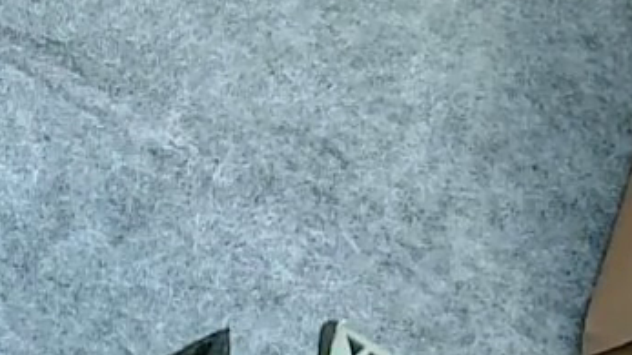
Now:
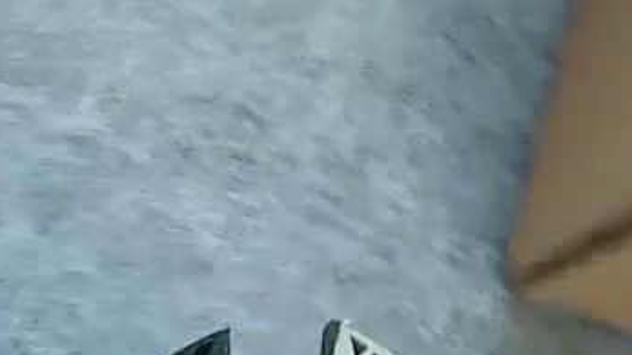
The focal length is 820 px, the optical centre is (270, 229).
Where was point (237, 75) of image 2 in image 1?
[324, 109]
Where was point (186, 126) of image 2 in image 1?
[270, 155]
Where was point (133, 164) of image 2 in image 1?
[214, 186]
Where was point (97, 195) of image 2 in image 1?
[173, 211]
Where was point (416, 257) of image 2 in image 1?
[485, 314]
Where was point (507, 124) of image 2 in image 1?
[584, 193]
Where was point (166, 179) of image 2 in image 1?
[244, 203]
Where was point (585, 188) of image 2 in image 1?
out of view
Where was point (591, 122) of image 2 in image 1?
out of view
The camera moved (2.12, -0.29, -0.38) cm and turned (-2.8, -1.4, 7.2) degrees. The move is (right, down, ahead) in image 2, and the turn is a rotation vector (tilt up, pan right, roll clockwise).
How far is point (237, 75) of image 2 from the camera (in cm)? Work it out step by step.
Same point in image 1: (324, 109)
Lens distortion: small
Corrected for the turn = (324, 109) rotated by (2.8, 1.4, -7.2) degrees = (326, 60)
Parallax in x = 326 - 237 = 89 px
Pixels from centre = 326 - 270 = 56 px
Depth = (focal length × move right - pixels from centre × move ahead) / parallax = (820 × 2.12 - 56 × (-0.38)) / 89 = (1738.4 - (-21.28)) / 89 = 1759.68 / 89 = 19.8 cm
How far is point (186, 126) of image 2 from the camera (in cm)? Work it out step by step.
Same point in image 1: (270, 155)
Lens distortion: small
Corrected for the turn = (270, 155) rotated by (2.8, 1.4, -7.2) degrees = (278, 114)
Parallax in x = 278 - 186 = 92 px
Pixels from centre = 278 - 270 = 8 px
Depth = (focal length × move right - pixels from centre × move ahead) / parallax = (820 × 2.12 - 8 × (-0.38)) / 92 = (1738.4 - (-3.04)) / 92 = 1741.44 / 92 = 18.9 cm
